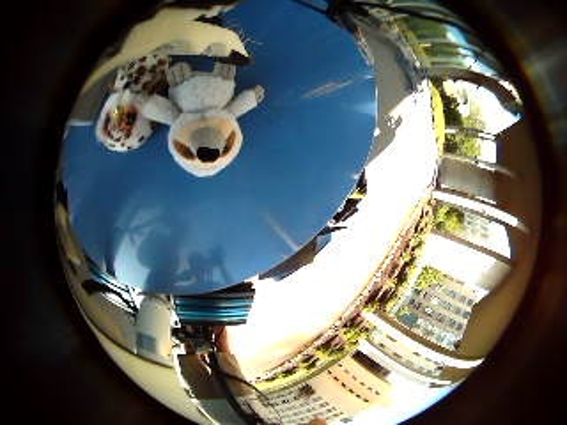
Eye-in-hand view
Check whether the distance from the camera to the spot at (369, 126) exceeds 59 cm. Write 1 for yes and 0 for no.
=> 0
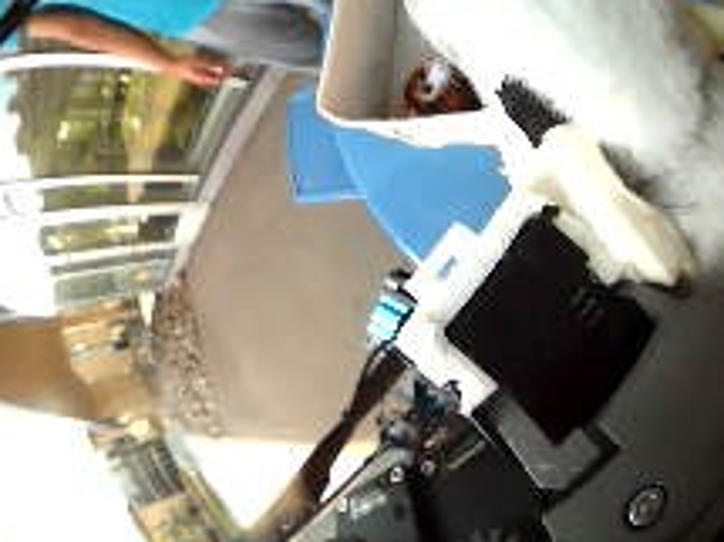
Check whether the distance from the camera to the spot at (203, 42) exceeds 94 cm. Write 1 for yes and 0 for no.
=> 0
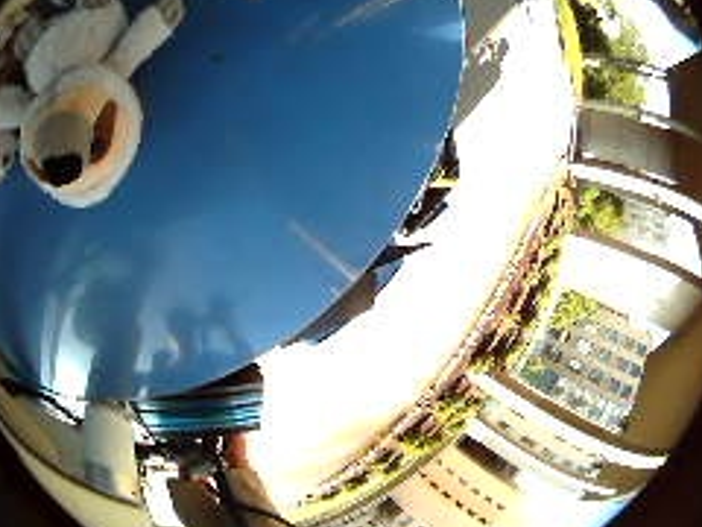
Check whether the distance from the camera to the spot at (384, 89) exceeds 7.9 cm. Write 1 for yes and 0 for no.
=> 1
